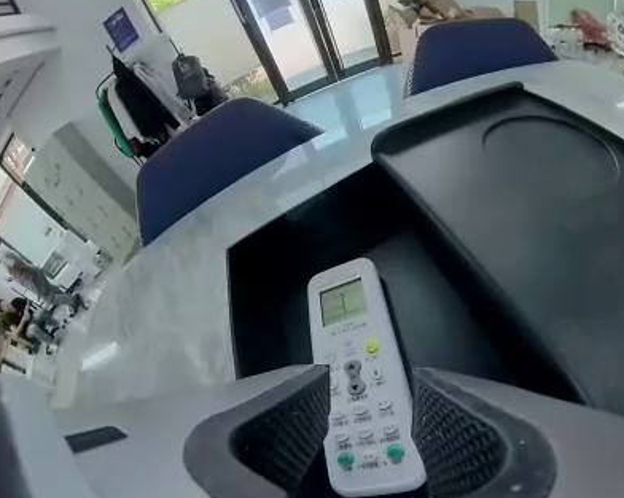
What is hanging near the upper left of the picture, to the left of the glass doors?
It is a rack of clothes, with dark and light garments on it.
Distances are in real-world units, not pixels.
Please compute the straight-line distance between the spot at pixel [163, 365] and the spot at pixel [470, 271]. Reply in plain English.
The Euclidean distance from the spot at pixel [163, 365] to the spot at pixel [470, 271] measures 0.269 m.
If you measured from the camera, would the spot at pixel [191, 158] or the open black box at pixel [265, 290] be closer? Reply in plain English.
Depth-wise, of the spot at pixel [191, 158] and the open black box at pixel [265, 290], the nearer is the open black box at pixel [265, 290].
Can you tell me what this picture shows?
A gripper is holding a white remote control over an open black box on a glossy table, with blue chairs, a clothes rack and glass doors beyond.
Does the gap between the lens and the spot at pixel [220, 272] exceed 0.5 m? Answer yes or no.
No.
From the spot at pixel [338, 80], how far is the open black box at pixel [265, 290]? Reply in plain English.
The spot at pixel [338, 80] and the open black box at pixel [265, 290] sit about 3.840 m from each other.
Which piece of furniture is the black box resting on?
A glossy pale table.
